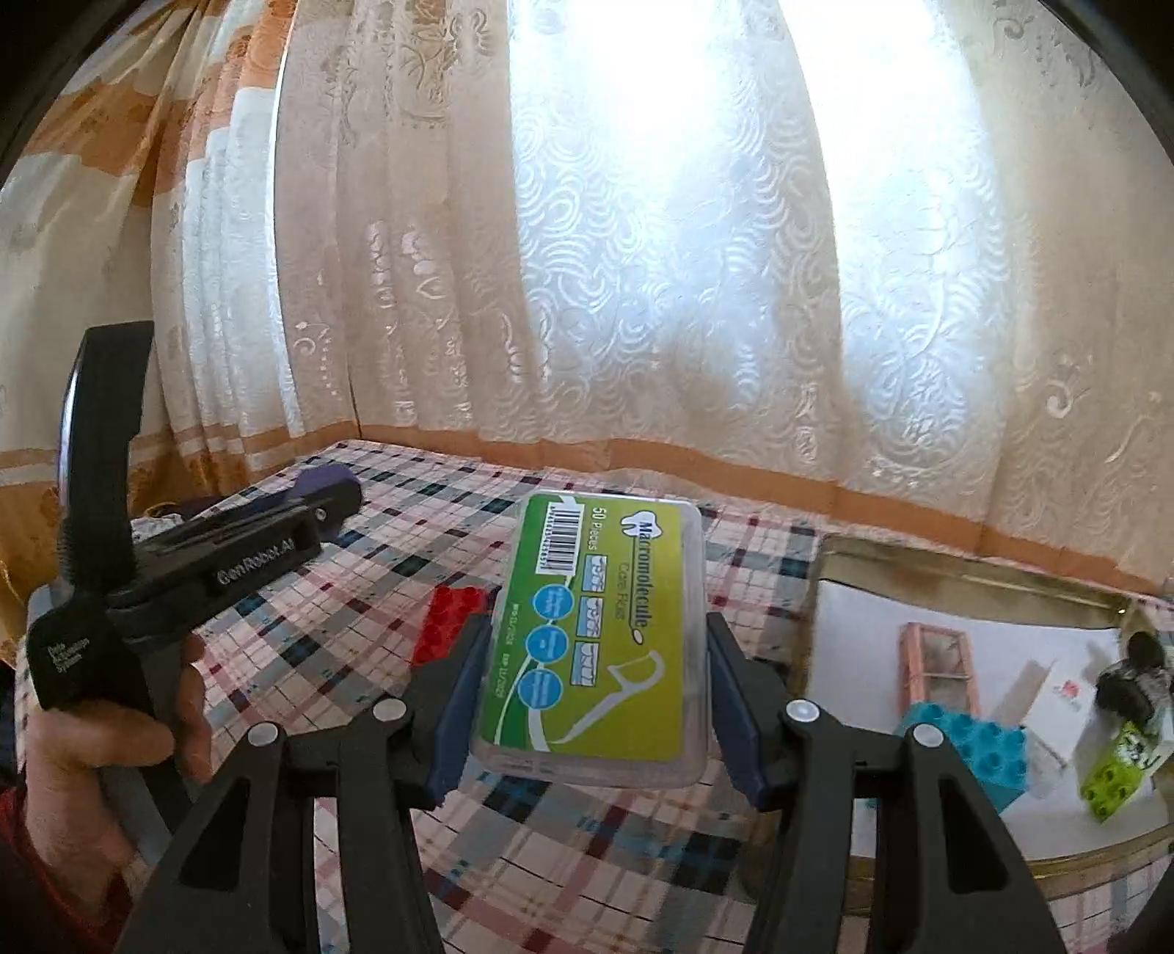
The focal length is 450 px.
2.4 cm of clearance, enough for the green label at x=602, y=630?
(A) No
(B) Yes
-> (A) No
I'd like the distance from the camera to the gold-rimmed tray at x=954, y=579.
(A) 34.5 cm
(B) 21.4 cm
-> (B) 21.4 cm
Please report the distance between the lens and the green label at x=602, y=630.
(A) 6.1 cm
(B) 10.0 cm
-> (B) 10.0 cm
